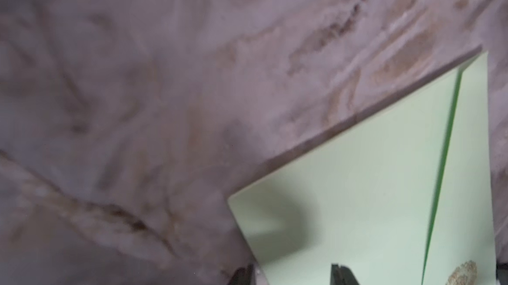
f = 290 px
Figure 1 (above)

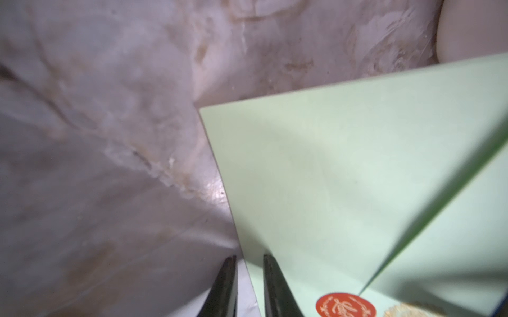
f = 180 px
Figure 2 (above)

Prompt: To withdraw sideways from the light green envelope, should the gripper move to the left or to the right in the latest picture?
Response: Left.

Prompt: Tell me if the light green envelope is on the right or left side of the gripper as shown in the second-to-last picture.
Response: Right.

